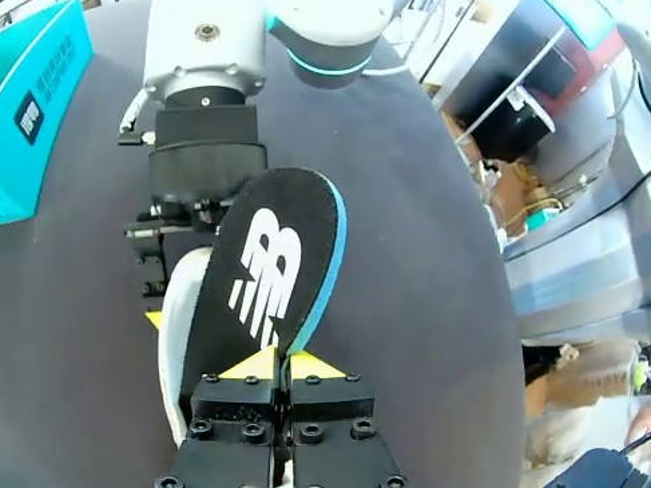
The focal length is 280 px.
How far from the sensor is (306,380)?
0.084 metres

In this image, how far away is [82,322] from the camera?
0.629ft

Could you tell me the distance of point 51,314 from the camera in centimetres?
17.9

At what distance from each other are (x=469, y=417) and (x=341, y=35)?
0.442 m

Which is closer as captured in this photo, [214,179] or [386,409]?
[214,179]

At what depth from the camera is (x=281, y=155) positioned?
328 millimetres

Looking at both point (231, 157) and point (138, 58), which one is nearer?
point (231, 157)

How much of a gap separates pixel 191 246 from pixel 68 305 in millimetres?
151

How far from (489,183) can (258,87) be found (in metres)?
1.820

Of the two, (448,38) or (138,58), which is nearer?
(138,58)

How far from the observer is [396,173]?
376 millimetres

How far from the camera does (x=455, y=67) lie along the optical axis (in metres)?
1.468

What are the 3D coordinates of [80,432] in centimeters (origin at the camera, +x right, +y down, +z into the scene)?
(-22.9, 19.2, 14.9)

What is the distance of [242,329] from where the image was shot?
4.64 inches

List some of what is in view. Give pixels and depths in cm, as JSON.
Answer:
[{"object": "blue-edged insole", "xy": [266, 265], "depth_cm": 11.8}]

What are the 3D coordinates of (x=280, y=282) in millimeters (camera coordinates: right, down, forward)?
(-18, 16, 113)

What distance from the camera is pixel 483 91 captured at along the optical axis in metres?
1.480

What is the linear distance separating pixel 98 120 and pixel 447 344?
542 mm
